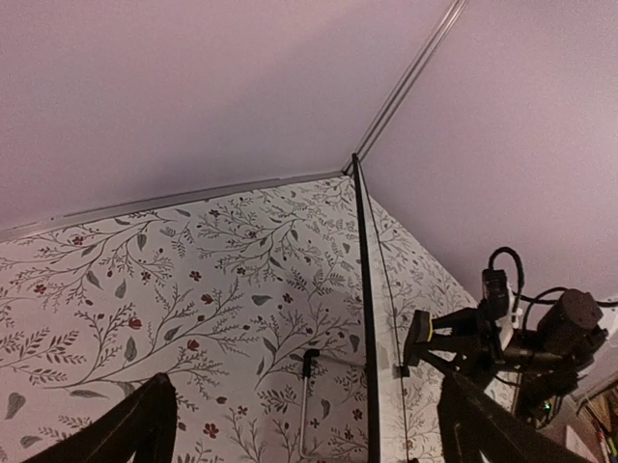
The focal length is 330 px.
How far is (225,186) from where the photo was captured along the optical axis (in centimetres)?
63.2

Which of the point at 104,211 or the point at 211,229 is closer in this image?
the point at 104,211

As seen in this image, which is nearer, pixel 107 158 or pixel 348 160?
pixel 107 158

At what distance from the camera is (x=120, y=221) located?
43.4cm

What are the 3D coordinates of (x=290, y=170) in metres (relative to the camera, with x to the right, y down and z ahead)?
(-0.038, -0.134, 0.767)

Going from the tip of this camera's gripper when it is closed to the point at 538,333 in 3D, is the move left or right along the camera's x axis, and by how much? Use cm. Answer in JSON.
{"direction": "right", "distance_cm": 28.1}

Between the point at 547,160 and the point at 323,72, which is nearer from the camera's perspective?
the point at 323,72

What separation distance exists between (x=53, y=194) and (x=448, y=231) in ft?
2.872

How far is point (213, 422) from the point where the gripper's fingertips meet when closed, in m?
0.278

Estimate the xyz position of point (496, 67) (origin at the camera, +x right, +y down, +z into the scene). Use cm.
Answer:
(47.8, -40.2, 66.5)

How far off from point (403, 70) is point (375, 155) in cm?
26.5

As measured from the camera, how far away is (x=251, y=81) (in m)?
0.478

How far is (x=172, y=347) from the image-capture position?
343mm

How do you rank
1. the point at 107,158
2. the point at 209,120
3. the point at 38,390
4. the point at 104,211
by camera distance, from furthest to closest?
the point at 209,120 → the point at 104,211 → the point at 107,158 → the point at 38,390

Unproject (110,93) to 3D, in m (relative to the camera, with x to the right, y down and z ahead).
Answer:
(-0.237, -0.163, 0.328)

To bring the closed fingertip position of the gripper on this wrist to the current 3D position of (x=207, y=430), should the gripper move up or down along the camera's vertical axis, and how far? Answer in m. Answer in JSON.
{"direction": "down", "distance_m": 0.162}

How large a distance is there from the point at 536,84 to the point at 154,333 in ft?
2.997

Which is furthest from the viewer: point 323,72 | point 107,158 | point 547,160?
point 547,160

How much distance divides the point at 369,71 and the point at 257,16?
0.359 m

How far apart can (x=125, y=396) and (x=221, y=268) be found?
23.6 centimetres

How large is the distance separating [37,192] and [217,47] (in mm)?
312

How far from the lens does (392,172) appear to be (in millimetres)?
914

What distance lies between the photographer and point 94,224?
405mm

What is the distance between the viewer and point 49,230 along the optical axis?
35.6 cm

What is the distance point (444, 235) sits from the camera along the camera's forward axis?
846 millimetres

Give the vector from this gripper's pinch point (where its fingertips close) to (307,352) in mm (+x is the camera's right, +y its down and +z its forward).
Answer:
(2, 120, 336)

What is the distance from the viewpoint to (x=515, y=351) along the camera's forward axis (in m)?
0.314
